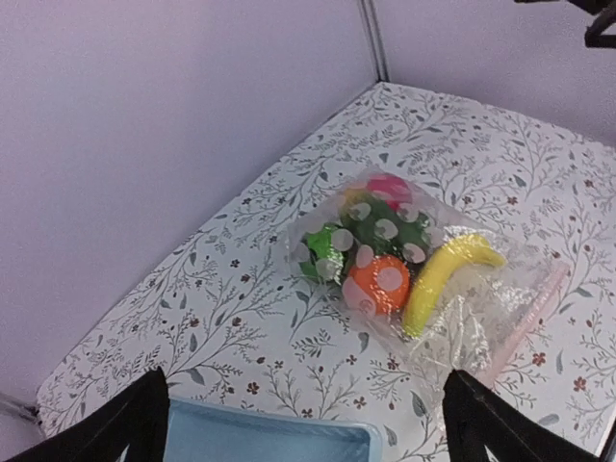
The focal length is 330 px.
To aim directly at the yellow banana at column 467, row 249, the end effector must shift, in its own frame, down.
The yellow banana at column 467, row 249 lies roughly 32.3 centimetres from the fingertips.
